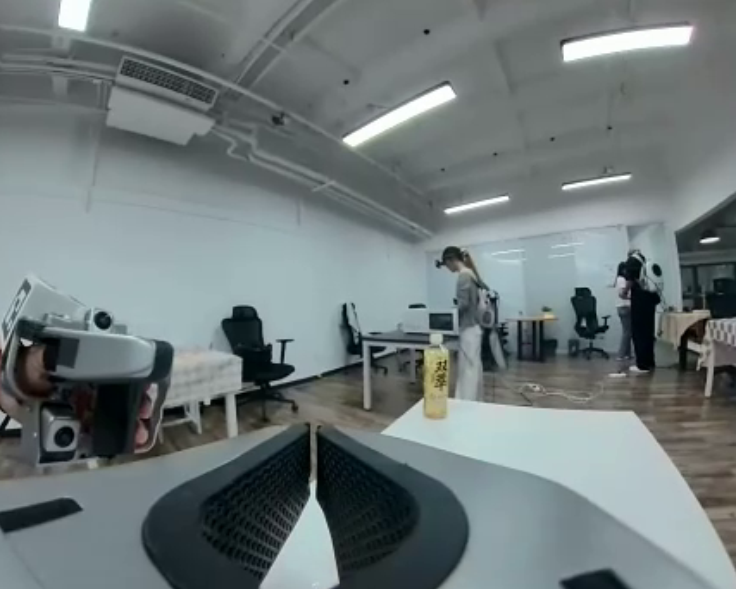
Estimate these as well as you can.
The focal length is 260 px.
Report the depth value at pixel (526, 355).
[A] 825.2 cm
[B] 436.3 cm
B
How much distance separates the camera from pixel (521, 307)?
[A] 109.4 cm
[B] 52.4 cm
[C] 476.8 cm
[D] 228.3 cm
C
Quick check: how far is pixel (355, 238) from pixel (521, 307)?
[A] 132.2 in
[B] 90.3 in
A
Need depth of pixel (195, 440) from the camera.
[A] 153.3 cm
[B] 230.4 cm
A
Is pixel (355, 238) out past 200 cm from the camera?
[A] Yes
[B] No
A
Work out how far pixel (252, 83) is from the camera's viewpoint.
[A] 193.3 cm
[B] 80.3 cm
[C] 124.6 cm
A
